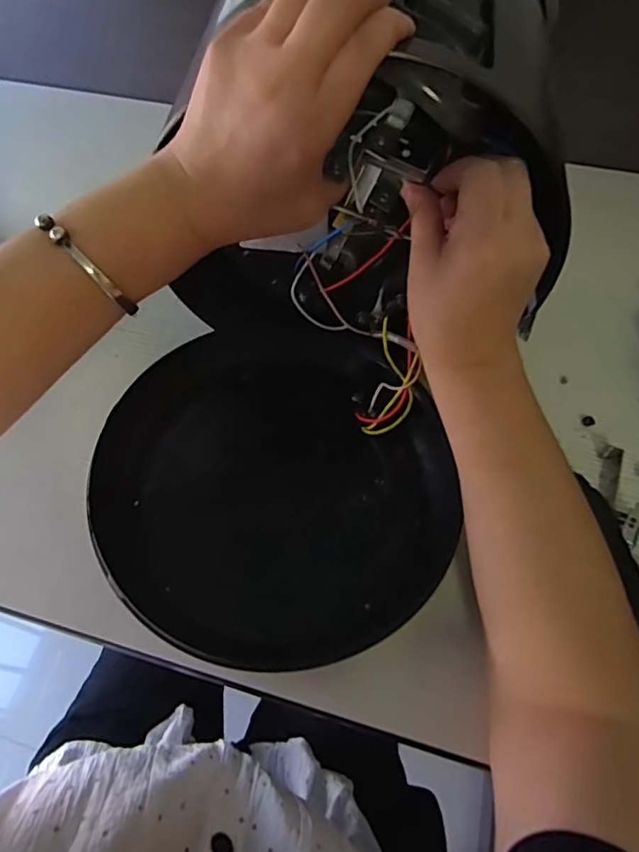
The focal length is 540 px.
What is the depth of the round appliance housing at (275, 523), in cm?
39.5
